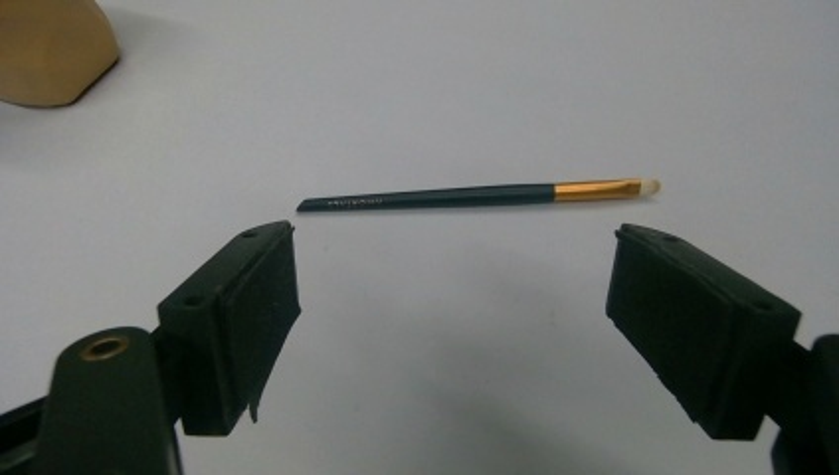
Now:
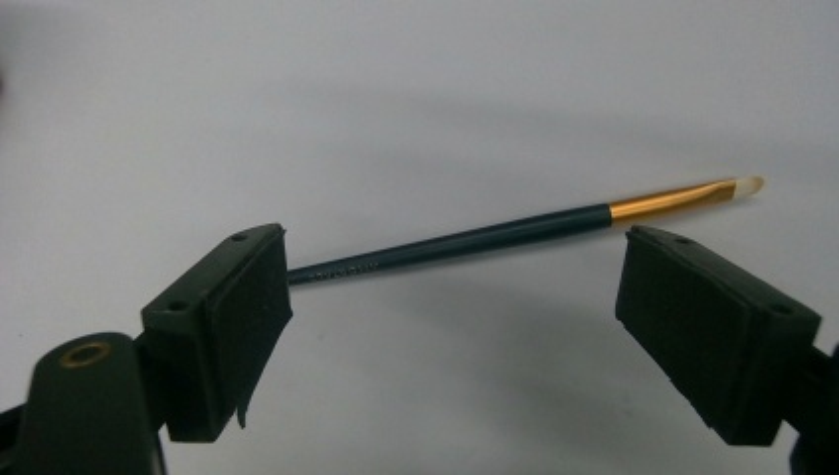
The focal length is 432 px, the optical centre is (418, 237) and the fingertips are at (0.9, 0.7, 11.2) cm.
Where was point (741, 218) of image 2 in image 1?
[643, 206]
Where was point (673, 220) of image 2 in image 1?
[597, 201]
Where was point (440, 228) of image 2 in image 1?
[428, 182]
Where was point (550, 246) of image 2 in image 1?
[509, 208]
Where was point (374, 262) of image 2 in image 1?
[380, 199]
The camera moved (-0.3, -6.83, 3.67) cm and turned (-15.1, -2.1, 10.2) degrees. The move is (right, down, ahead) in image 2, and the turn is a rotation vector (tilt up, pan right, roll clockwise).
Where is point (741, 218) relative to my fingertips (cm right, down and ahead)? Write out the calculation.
Same point in image 1: (643, 206)
Lens distortion: small
With the camera's turn undone = (643, 206) rotated by (15.1, 2.1, -10.2) degrees = (660, 39)
Shift in y = 39 − 218 = -179 px
Pixels from centre = 39 − 237 = -198 px
Depth = (focal length × move down − pixels from centre × move ahead) ÷ shift = (432 × (-6.83) − (-198) × 3.67) ÷ (-179) = (-2950.56 − (-726.66)) ÷ (-179) = -2223.9 ÷ (-179) = 12.4 cm
Right of the camera = (x − centre x) × depth ÷ focal length = (741 − 418) × 12.4 ÷ 432 = 9.3 cm
Down from the camera = (y − centre y) × depth ÷ focal length = (218 − 237) × 12.4 ÷ 432 = -0.5 cm
Offset = (right, down, depth) − fingertips = (9.3, -0.5, 12.4) − (0.9, 0.7, 11.2) = (8.4, -1.2, 1.2) cm
If I closed now, would that point be between the fingertips? no
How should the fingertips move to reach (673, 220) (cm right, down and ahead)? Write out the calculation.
Same point in image 1: (597, 201)
Lens distortion: small
With the camera's turn undone = (597, 201) rotated by (15.1, 2.1, -10.2) degrees = (609, 43)
Shift in y = 43 − 220 = -177 px
Pixels from centre = 43 − 237 = -194 px
Depth = (focal length × move down − pixels from centre × move ahead) ÷ shift = (432 × (-6.83) − (-194) × 3.67) ÷ (-177) = (-2950.56 − (-711.98)) ÷ (-177) = -2238.58 ÷ (-177) = 12.6 cm
Right of the camera = (x − centre x) × depth ÷ focal length = (673 − 418) × 12.6 ÷ 432 = 7.4 cm
Down from the camera = (y − centre y) × depth ÷ focal length = (220 − 237) × 12.6 ÷ 432 = -0.5 cm
Offset = (right, down, depth) − fingertips = (7.4, -0.5, 12.6) − (0.9, 0.7, 11.2) = (6.5, -1.2, 1.4) cm
If I closed now, would that point be between the fingertips? no
